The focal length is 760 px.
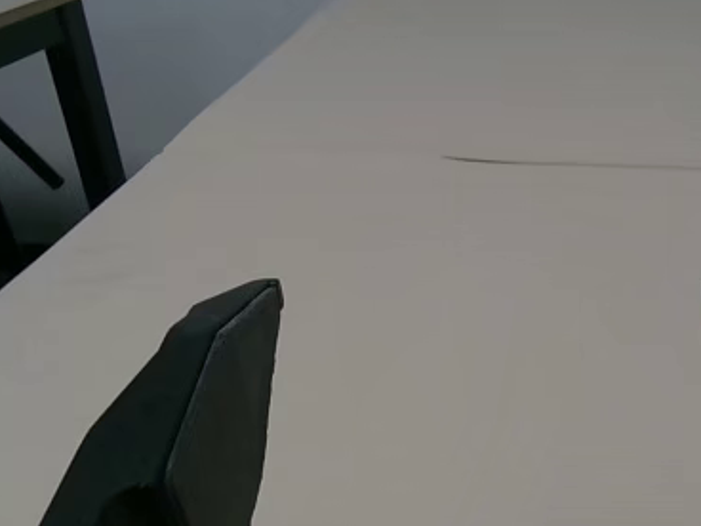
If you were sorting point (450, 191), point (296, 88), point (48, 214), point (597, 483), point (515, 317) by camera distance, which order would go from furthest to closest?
point (48, 214)
point (296, 88)
point (450, 191)
point (515, 317)
point (597, 483)

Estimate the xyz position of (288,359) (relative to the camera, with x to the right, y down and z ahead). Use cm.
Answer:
(-2.3, 3.7, 29.5)

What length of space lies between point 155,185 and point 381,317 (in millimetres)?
200

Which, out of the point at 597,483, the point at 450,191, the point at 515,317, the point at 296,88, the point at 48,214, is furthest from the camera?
the point at 48,214

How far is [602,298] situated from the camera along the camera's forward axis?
31.3 centimetres

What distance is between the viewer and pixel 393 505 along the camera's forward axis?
0.225 m

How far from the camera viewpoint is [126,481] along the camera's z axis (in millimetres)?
79

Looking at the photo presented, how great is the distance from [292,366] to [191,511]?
0.206 meters

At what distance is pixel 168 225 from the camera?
408 millimetres

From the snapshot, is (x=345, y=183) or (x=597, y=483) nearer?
(x=597, y=483)

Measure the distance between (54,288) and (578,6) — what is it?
25.52 inches

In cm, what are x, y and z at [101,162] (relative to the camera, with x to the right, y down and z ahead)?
(-37.6, -15.3, 120.2)

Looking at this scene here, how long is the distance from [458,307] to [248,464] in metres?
0.218

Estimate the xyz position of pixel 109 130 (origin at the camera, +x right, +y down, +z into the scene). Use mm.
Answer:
(-366, -203, 1206)

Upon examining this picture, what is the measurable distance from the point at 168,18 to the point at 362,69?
2.210 feet

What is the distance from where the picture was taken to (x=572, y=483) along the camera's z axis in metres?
0.225

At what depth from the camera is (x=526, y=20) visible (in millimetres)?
756

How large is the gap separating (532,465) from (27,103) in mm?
1548

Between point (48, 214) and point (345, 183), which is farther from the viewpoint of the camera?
point (48, 214)

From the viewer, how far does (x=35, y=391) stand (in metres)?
0.292

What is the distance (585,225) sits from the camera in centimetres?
37.1

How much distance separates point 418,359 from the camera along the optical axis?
28.8cm

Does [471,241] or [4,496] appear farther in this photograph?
[471,241]
